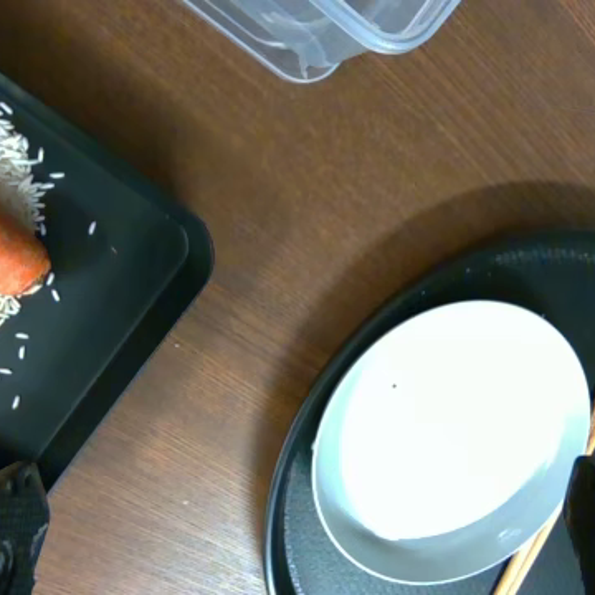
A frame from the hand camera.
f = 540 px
### Keeping the camera still, which direction would the white bowl seen at column 453, row 430 have to move to be centred left-to-right in the image? Answer left or right.
Left.

### Suppose the fingers open to 20 inches. Is the white bowl seen at column 453, row 430 too wide to slip between them? Yes or no?
No.

